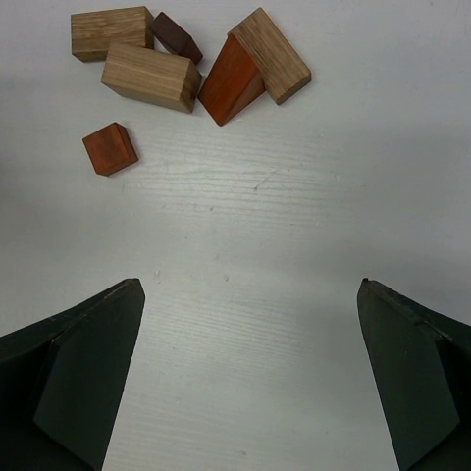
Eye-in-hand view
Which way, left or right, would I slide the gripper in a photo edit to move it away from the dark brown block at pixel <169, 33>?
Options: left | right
right

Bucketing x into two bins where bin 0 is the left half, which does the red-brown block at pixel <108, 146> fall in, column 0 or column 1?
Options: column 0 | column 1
column 0

